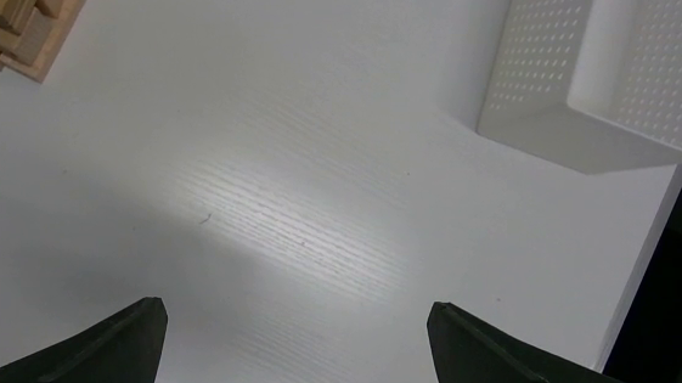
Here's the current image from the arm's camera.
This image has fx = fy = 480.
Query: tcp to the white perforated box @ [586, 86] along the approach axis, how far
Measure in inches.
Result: The white perforated box @ [586, 86] is 11.3 in ahead.
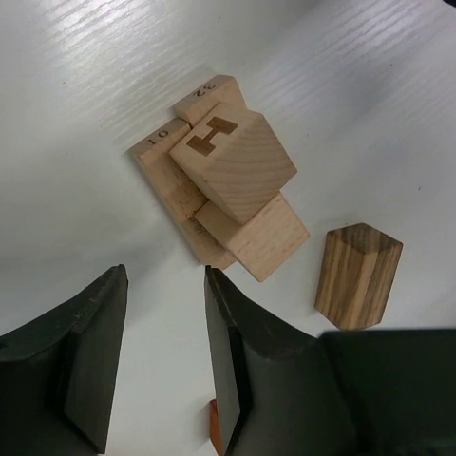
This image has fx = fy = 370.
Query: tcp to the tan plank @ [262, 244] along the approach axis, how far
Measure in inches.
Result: The tan plank @ [262, 244] is 0.3 in ahead.
